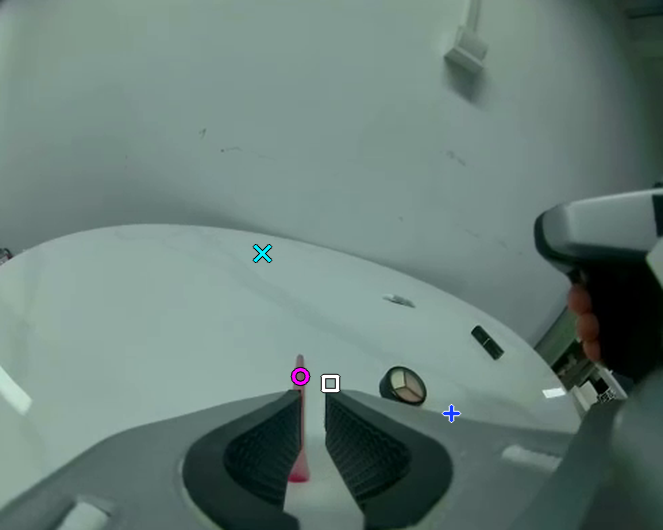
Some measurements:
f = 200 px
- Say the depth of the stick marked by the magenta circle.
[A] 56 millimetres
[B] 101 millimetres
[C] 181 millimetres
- [C]
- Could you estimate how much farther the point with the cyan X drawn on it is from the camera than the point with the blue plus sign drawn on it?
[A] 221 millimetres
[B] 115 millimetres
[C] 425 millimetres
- [A]
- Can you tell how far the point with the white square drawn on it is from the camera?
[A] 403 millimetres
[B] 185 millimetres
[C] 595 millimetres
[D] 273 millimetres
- [B]
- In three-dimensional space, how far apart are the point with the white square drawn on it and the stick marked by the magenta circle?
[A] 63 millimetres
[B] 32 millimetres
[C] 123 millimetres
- [B]
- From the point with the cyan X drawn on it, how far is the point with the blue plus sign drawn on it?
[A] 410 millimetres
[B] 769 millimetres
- [A]
